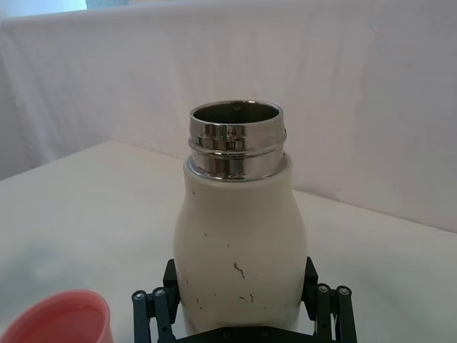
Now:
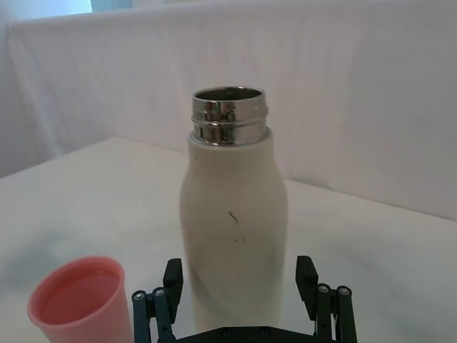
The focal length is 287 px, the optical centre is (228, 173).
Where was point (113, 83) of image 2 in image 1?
[107, 85]
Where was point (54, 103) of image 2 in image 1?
[47, 104]
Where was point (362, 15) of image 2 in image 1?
[377, 15]
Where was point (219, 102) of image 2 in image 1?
[224, 126]
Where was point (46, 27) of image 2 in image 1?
[37, 25]
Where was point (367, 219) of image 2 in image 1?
[379, 235]
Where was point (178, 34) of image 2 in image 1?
[175, 34]
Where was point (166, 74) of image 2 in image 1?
[163, 76]
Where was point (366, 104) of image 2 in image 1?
[379, 112]
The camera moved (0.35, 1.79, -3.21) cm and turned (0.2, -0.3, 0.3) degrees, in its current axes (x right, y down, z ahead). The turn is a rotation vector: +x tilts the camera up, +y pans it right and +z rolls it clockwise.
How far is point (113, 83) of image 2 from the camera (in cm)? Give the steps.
Match in image 1: (107, 85)
Lens distortion: small
Corrected for the turn = (107, 85) rotated by (-0.2, 0.3, -0.3) degrees = (108, 87)
Parallax in x = 108 - 113 = -5 px, too small to triangulate
Estimated depth ~ 66.8 cm
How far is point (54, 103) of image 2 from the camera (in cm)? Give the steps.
Match in image 1: (47, 104)
Lens distortion: small
Corrected for the turn = (47, 104) rotated by (-0.2, 0.3, -0.3) degrees = (49, 106)
Parallax in x = 49 - 54 = -5 px, too small to triangulate
Estimated depth ~ 86.1 cm
